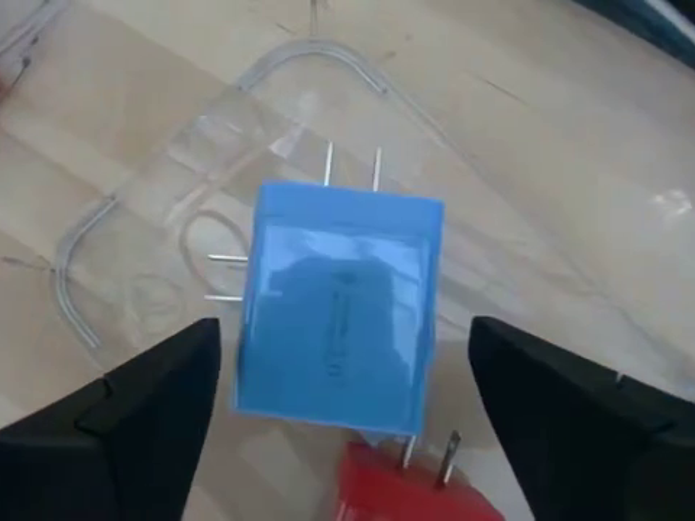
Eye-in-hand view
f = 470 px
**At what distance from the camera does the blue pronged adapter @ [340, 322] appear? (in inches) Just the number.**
4.5

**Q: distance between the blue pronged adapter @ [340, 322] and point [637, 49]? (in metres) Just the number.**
0.167

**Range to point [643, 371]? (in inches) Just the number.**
6.9

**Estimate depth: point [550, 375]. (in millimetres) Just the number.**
79

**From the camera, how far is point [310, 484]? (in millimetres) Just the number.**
164

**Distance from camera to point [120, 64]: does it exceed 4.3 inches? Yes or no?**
yes

